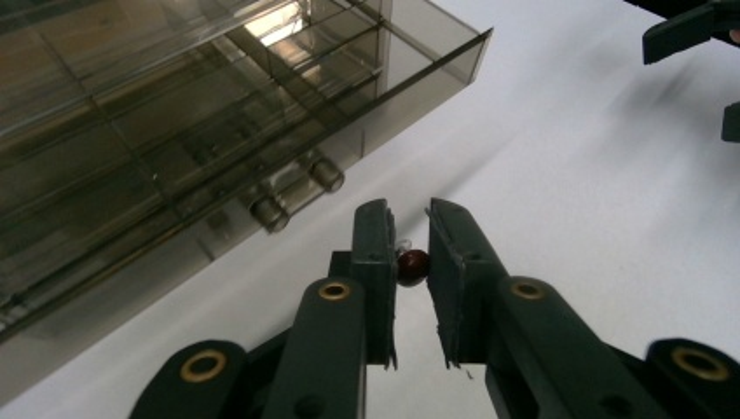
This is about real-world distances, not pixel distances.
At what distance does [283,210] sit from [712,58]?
15.92 inches

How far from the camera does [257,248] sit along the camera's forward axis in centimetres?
21.3

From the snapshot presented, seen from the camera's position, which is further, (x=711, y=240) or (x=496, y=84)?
(x=496, y=84)

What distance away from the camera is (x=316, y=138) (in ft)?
0.434

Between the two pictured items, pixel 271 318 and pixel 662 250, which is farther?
pixel 662 250

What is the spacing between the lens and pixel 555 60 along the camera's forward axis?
0.317m

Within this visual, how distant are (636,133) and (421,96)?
0.679 feet

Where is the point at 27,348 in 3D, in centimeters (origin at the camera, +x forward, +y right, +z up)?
(9.8, -8.9, -3.6)

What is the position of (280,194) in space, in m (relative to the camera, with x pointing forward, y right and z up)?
(0.131, -0.030, 0.005)

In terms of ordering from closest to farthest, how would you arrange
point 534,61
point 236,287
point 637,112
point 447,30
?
1. point 447,30
2. point 236,287
3. point 637,112
4. point 534,61

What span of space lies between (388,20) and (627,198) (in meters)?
0.188

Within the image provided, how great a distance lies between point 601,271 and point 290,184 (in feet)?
0.608

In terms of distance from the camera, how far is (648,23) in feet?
1.157

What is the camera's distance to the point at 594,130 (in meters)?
0.275

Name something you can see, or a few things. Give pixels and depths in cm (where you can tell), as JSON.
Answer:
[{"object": "small dark-red bead", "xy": [412, 266], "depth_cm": 9.0}, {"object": "box", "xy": [173, 112]}]

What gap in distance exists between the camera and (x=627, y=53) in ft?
1.069

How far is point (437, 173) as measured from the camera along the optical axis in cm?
24.7

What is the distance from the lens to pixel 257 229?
139mm
